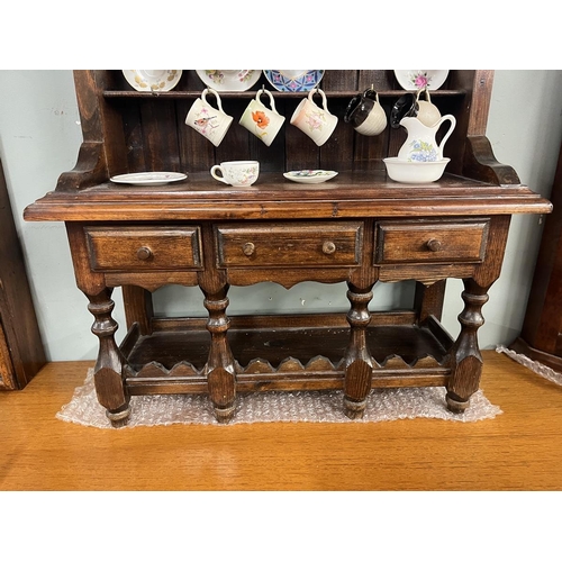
Q: What's the teacup at (209, 118)'s width in cm? No need to be exact.
A: The estimated width of the teacup at (209, 118) is 4 cm.
Q: Tell which of the blue and white plate at (293, 80) and the floral decorated plate at (148, 178) is physically bigger.
A: If the floral decorated plate at (148, 178) and the blue and white plate at (293, 80) were placed side by side, the bigger would be the floral decorated plate.
Q: How long is the teacup at (209, 118), measured along its longest visible side in cm? No need to be exact.
A: The object referred to as the teacup at (209, 118) is roughly 6 cm long.
Q: What's the depth to the blue and white plate at (293, 80) in cm? No need to be exact.
A: The depth of the blue and white plate at (293, 80) is 78 cm.
